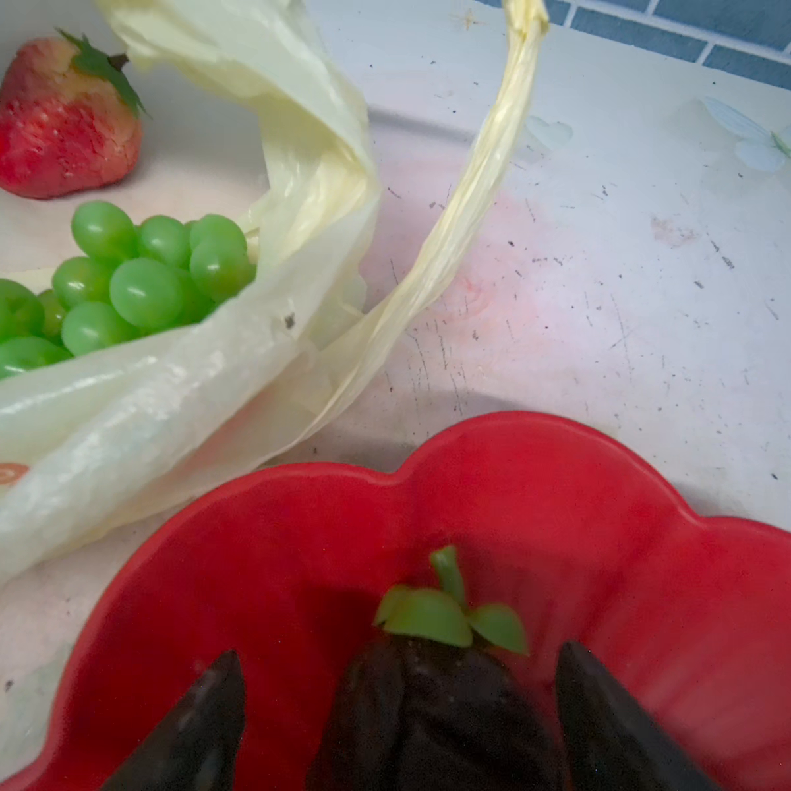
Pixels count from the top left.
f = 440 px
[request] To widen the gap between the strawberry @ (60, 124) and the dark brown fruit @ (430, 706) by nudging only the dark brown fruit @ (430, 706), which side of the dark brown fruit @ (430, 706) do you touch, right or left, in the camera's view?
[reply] left
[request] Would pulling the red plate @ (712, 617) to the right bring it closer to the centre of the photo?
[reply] no
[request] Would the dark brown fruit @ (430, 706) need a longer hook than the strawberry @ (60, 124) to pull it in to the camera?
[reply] no
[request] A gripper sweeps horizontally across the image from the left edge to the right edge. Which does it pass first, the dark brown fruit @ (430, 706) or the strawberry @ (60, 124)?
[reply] the strawberry
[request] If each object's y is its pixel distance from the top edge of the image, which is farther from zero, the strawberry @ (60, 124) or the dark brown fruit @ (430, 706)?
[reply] the dark brown fruit
